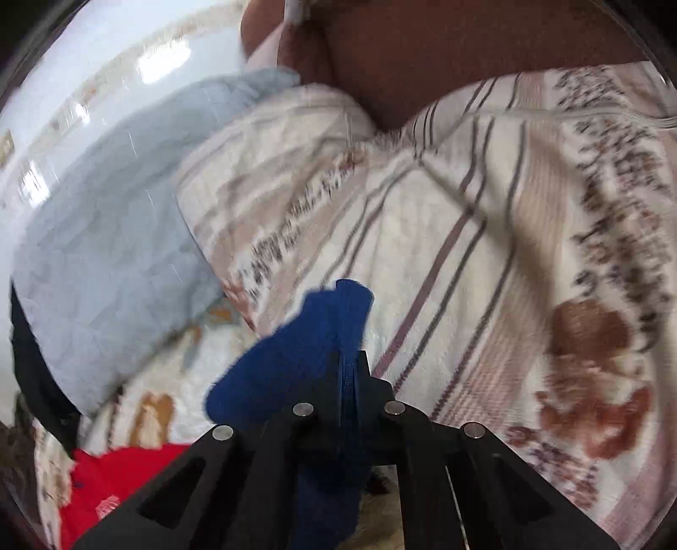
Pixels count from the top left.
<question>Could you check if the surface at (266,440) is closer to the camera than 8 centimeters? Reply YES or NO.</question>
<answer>YES</answer>
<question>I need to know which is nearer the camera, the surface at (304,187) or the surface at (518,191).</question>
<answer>the surface at (518,191)</answer>
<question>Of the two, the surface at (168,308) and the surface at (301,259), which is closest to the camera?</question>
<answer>the surface at (301,259)</answer>
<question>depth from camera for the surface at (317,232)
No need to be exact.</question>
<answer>19 centimeters</answer>
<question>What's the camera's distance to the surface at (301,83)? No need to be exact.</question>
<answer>30 centimeters</answer>
